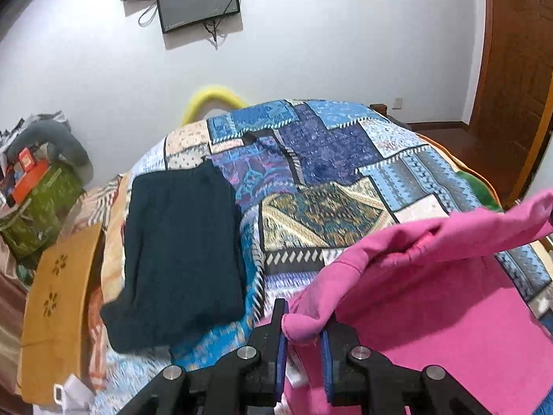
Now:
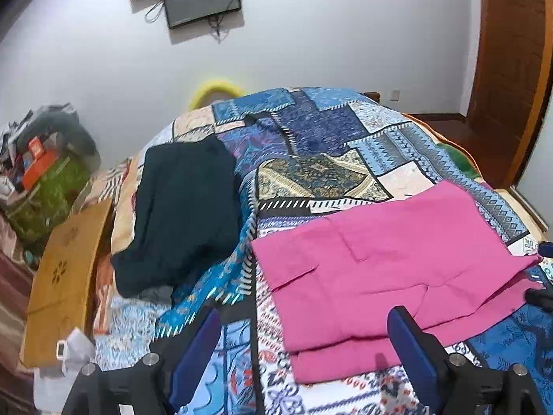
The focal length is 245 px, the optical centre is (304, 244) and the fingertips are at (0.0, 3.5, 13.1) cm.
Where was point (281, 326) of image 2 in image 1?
out of view
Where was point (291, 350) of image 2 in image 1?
out of view
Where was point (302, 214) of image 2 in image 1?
[315, 269]
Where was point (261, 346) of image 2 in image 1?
out of view
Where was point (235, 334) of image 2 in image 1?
out of view
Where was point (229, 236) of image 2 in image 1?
[232, 307]
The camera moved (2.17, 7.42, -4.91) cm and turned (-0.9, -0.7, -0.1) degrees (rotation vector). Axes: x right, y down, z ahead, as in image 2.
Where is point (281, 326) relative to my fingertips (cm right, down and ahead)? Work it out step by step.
Match in image 1: out of view, so can't triangulate
Depth by eye ≈ 21.7 cm
Right of the camera ≈ -2.1 cm
Down from the camera ≈ 7.7 cm
From the fingertips = (right, down, depth) - fingertips = (-2.1, 7.7, 21.7) - (0.0, 3.5, 13.1) = (-2.1, 4.2, 8.6) cm
Between the fingers? no
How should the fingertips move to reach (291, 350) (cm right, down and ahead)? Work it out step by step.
Match in image 1: out of view, so can't triangulate
Depth by eye ≈ 17.8 cm
Right of the camera ≈ -1.0 cm
Down from the camera ≈ 8.3 cm
From the fingertips = (right, down, depth) - fingertips = (-1.0, 8.3, 17.8) - (0.0, 3.5, 13.1) = (-1.0, 4.8, 4.7) cm
Between the fingers? no
